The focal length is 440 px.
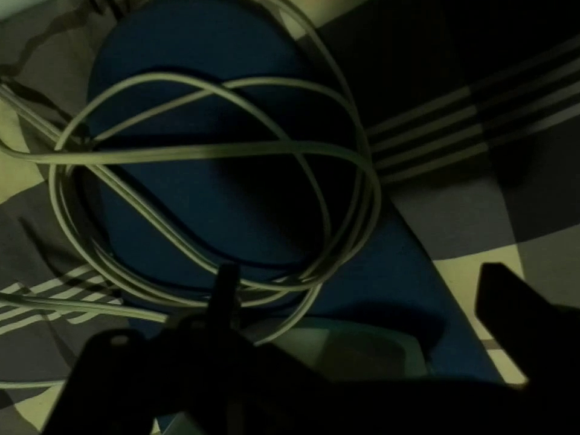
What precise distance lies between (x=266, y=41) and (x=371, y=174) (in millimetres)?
81

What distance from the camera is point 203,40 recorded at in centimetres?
21.2

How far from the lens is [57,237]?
0.294m

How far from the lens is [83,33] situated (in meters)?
0.238

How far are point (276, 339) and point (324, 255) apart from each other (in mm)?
63

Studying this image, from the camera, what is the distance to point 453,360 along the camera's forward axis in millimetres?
289

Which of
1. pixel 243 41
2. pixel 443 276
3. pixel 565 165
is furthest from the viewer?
pixel 443 276

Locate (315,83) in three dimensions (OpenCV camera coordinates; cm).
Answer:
(1.2, -6.6, 21.8)

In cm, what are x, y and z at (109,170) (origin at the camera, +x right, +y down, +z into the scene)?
(-10.1, -2.6, 24.6)

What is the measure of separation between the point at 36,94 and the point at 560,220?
1.010 feet

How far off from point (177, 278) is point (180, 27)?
0.149 metres

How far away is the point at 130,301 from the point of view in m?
0.302

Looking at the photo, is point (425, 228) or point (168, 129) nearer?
point (168, 129)

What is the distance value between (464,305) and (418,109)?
130mm

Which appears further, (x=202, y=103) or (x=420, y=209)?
(x=420, y=209)

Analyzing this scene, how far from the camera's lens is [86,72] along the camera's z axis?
0.809 ft

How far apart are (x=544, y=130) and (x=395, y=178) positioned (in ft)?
0.254

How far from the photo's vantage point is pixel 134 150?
0.759 feet

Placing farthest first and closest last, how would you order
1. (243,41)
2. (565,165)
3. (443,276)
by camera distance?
(443,276), (565,165), (243,41)

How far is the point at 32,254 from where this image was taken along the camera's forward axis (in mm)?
302

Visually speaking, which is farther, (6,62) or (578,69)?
(6,62)

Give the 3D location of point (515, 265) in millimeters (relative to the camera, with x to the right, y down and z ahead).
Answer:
(134, 29, 267)

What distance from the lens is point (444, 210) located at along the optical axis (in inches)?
10.09
